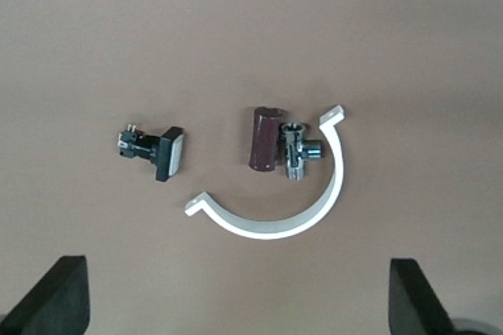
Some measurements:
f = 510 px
How much should the hand move in the plane at right angles to the fingers to point right at the brown cylinder (cm)? Use a full sentence.
To face the brown cylinder head-on, the hand should translate 0.7 cm to the right and 0.8 cm up.
Under 20 cm from my fingertips to the white curved strip seen at 259,230? Reply YES or NO.
NO
Would moving the gripper 70 cm in its pointing direction leave it still before the brown cylinder? Reply YES or NO.
NO
